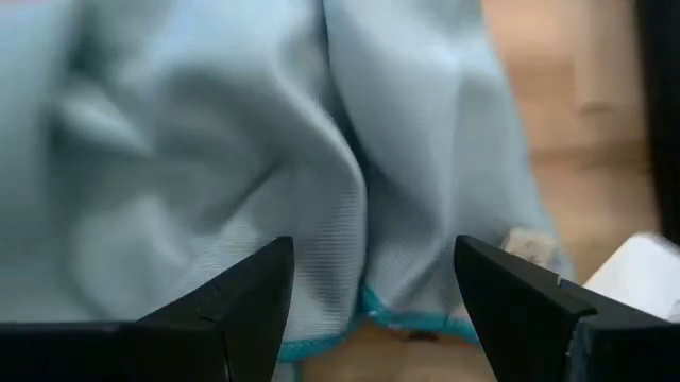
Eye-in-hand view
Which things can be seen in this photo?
A light blue cloth with a teal edge, a wooden surface, black gripper fingers, a white object at the right and a small beige object.
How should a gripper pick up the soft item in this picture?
Pinch a raised fold of the cloth between the fingers and lift it gently.
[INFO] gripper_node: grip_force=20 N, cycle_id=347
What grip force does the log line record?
20 N
How much should the hand move in the plane normal to the approach direction to point right at the light blue towel at (266,159)?
left: 3.6 centimetres, up: 2.7 centimetres
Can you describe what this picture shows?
A close-up view from a gripper shows its two black fingers over a crumpled, pale blue cloth with teal edging, lying on a wooden surface.
